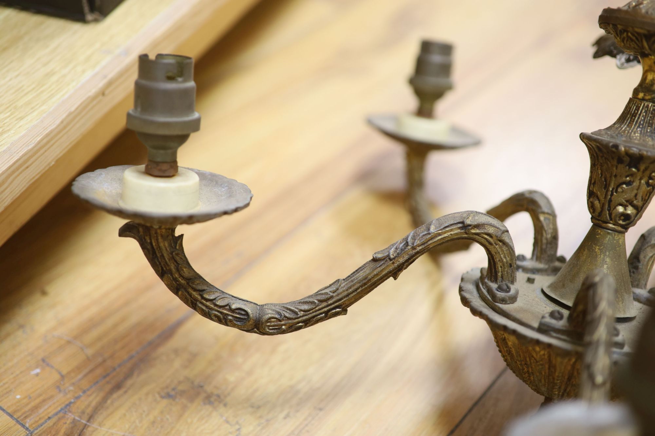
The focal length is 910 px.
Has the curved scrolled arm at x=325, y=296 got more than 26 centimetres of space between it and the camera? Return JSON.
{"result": true}
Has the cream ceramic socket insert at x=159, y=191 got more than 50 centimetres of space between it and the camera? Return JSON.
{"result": false}
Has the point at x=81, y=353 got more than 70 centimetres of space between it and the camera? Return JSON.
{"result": false}
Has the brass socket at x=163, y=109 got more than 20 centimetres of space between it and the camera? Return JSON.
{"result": true}
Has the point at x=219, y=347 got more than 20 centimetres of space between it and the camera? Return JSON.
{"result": true}
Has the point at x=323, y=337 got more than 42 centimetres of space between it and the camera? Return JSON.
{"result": true}
